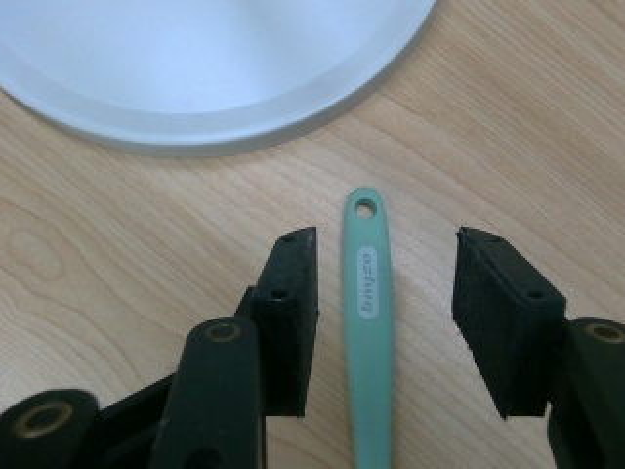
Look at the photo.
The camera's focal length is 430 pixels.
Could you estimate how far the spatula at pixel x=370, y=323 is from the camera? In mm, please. About 142 mm.
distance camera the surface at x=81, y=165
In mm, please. About 166 mm.
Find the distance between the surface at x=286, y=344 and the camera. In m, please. It's roughly 0.075 m from the lens.
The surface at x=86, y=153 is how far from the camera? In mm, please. Close to 167 mm.
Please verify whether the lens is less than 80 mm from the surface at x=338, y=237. no
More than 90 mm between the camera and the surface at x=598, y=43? yes
